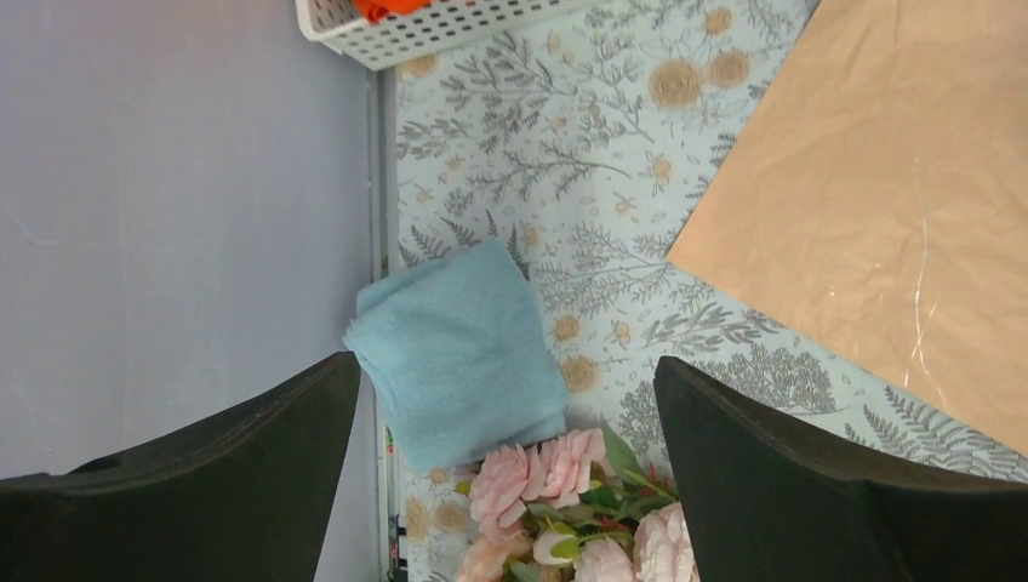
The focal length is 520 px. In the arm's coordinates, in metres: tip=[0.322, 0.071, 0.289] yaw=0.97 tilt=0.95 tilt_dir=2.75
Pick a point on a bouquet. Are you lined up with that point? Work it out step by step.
Bouquet: pixel (580, 518)
Where the gripper would land if lowered straight down: (611, 335)
Offset right in the picture: about -0.020 m
Offset up in the picture: about -0.135 m
Picture right, in the arm's axes = (cos(yaw), sin(yaw)) = (cos(0.97), sin(0.97)) = (0.565, 0.825)
Picture up, in the arm's axes = (-sin(yaw), cos(yaw)) = (-0.825, 0.565)
Move = offset right * picture right + offset up * picture up = -0.020 * (0.565, 0.825) + (-0.135) * (-0.825, 0.565) = (0.100, -0.093) m
Goal = tip + move = (0.322, 0.071) + (0.100, -0.093) = (0.422, -0.022) m
Distance to move = sqrt(0.100^2 + (-0.093)^2) = 0.137 m
Lined up (within 0.02 m)? 0.137 >= 0.02, so no
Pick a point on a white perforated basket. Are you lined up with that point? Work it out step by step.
White perforated basket: pixel (447, 27)
Where the gripper would land if lowered straight down: (611, 335)
Offset right in the picture: about -0.127 m
Offset up in the picture: about 0.252 m
Picture right, in the arm's axes = (cos(yaw), sin(yaw)) = (cos(0.97), sin(0.97)) = (0.565, 0.825)
Picture up, in the arm's axes = (-sin(yaw), cos(yaw)) = (-0.825, 0.565)
Move = offset right * picture right + offset up * picture up = -0.127 * (0.565, 0.825) + 0.252 * (-0.825, 0.565) = (-0.280, 0.038) m
Goal = tip + move = (0.322, 0.071) + (-0.280, 0.038) = (0.042, 0.109) m
Distance to move = sqrt((-0.280)^2 + 0.038^2) = 0.283 m
Lined up (within 0.02 m)? 0.283 >= 0.02, so no
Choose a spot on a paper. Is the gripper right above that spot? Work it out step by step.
Paper: pixel (858, 224)
Where the gripper would land if lowered straight down: (611, 335)
Offset right in the picture: about 0.175 m
Offset up in the picture: about 0.079 m
Picture right, in the arm's axes = (cos(yaw), sin(yaw)) = (cos(0.97), sin(0.97)) = (0.565, 0.825)
Picture up, in the arm's axes = (-sin(yaw), cos(yaw)) = (-0.825, 0.565)
Move = offset right * picture right + offset up * picture up = 0.175 * (0.565, 0.825) + 0.079 * (-0.825, 0.565) = (0.034, 0.189) m
Goal = tip + move = (0.322, 0.071) + (0.034, 0.189) = (0.356, 0.260) m
Distance to move = sqrt(0.034^2 + 0.189^2) = 0.192 m
Lined up (within 0.02 m)? 0.192 >= 0.02, so no
